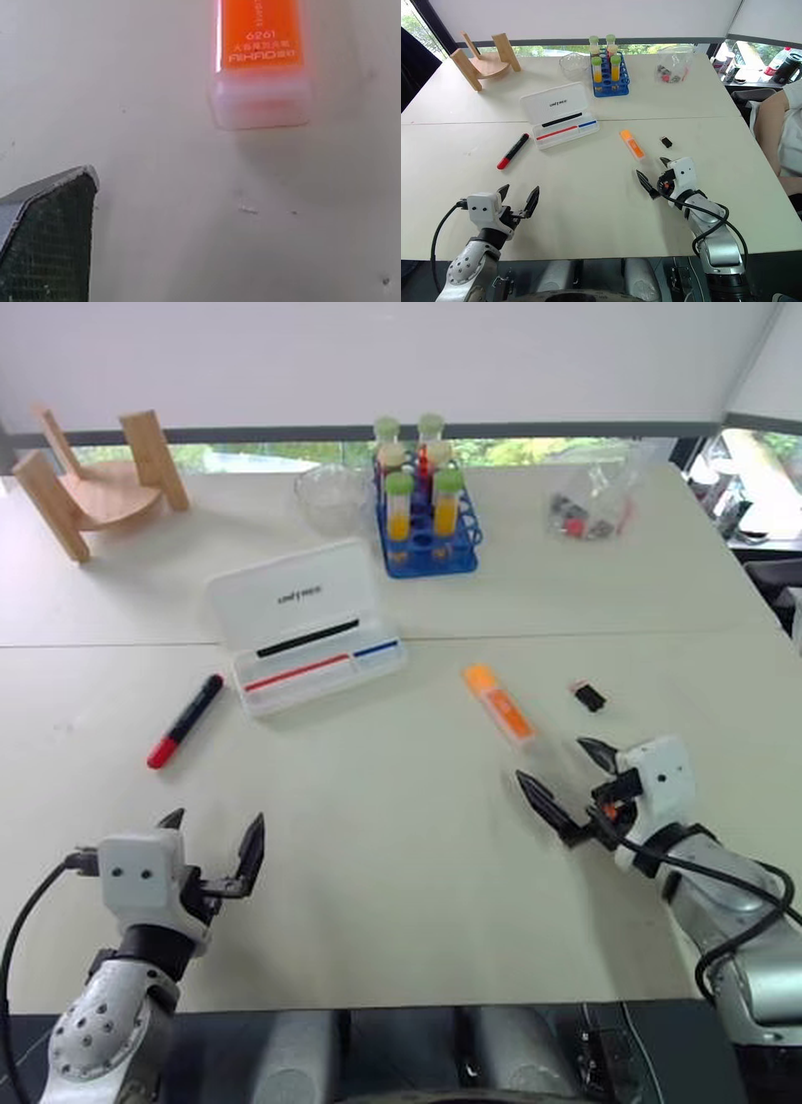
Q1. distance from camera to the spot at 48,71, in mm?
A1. 156 mm

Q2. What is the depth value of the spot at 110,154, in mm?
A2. 137 mm

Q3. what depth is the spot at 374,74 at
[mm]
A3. 144 mm

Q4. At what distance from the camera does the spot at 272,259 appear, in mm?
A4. 116 mm

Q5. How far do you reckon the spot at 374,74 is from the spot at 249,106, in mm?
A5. 34 mm

